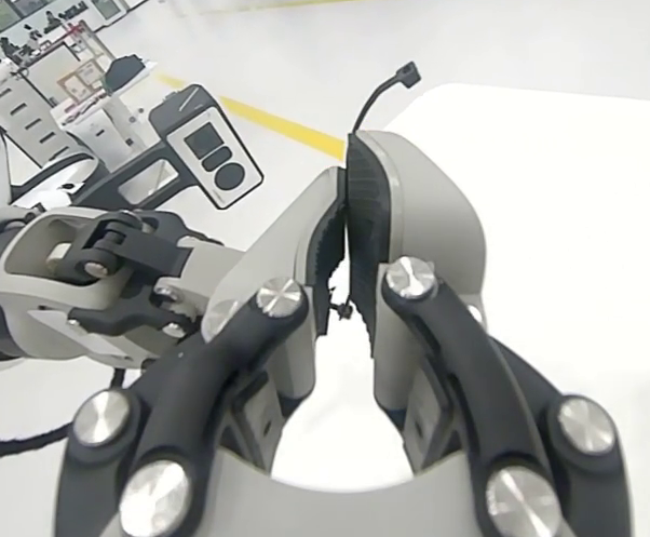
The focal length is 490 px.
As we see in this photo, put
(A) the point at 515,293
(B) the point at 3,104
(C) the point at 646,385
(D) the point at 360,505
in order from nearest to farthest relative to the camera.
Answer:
(D) the point at 360,505, (C) the point at 646,385, (A) the point at 515,293, (B) the point at 3,104

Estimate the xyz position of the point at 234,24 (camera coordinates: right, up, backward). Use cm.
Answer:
(-89.3, 241.3, -435.9)

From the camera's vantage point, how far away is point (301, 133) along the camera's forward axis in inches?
93.07

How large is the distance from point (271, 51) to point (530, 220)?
3.446 metres

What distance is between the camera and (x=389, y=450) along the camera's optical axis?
39.9 centimetres

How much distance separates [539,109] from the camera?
555mm

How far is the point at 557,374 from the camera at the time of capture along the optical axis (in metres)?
0.366

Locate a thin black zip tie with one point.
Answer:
[381, 94]

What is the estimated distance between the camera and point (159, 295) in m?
0.172

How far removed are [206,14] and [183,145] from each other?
562.5 cm

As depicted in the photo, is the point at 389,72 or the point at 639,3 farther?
the point at 389,72

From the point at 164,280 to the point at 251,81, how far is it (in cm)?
334.6

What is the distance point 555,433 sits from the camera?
7.2 centimetres

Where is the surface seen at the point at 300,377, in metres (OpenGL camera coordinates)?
(-0.004, -0.018, -0.094)

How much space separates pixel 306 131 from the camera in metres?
2.357

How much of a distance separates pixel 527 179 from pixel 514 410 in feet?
1.566

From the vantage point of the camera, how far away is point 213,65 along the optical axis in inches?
150.43

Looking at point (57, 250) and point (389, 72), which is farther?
point (389, 72)
